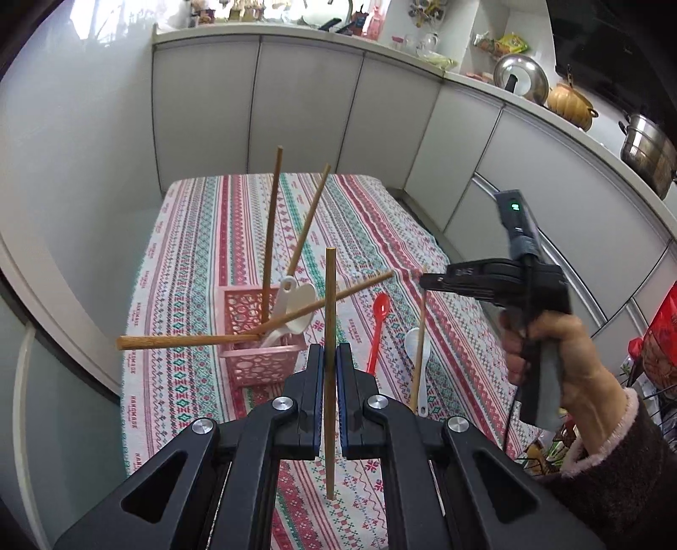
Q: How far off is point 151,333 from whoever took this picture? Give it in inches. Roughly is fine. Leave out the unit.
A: 11
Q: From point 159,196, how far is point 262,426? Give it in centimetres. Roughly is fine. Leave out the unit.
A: 120
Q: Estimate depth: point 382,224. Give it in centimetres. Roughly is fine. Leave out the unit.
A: 58
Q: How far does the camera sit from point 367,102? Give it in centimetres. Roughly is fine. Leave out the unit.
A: 89
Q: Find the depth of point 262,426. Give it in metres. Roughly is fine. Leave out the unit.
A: 0.07
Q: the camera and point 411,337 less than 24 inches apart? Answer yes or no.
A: yes
